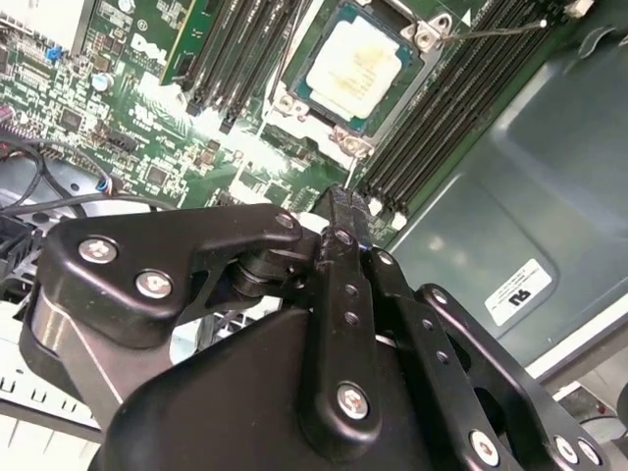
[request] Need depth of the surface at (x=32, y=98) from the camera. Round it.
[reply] 23 centimeters from the camera.
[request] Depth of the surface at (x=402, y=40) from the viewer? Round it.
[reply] The camera is 21 centimeters from the surface at (x=402, y=40).
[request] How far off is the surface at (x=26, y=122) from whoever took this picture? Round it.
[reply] Close to 24 centimeters.
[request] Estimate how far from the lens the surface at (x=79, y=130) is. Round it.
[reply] 24 centimeters from the camera.
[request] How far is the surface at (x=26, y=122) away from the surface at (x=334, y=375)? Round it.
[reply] Around 26 centimeters.
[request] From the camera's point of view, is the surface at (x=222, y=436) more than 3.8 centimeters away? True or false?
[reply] True
